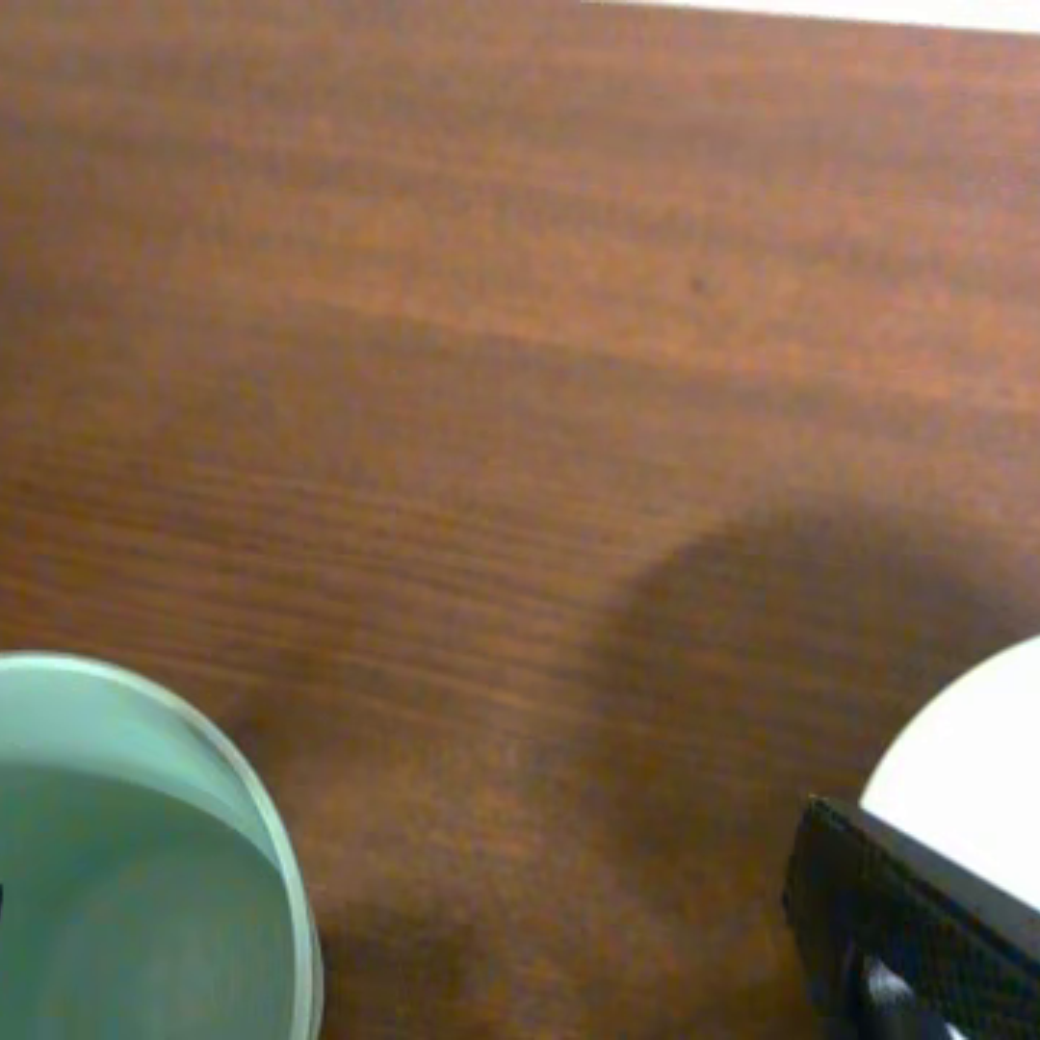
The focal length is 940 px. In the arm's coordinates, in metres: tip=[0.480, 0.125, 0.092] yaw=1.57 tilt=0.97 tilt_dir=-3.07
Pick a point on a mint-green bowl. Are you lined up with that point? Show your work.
Mint-green bowl: pixel (154, 928)
Spot straight below the gripper: (440, 949)
Gap right in the image ≈ -0.059 m
Gap up in the image ≈ 0.004 m
Image right, in the arm's axes = (cos(yaw), sin(yaw)) = (cos(1.57), sin(1.57)) = (0.001, 1.000)
Image up, in the arm's axes = (-sin(yaw), cos(yaw)) = (-1.000, 0.001)
Move = gap right × image right + gap up × image up = -0.059 × (0.001, 1.000) + 0.004 × (-1.000, 0.001) = (-0.004, -0.059) m
Target = tip + move = (0.480, 0.125) + (-0.004, -0.059) = (0.476, 0.066) m
Length of the move = √((-0.004)² + (-0.059)²) = 0.059 m
Lined up (within 0.02 m)? 0.059 ≥ 0.02, so no
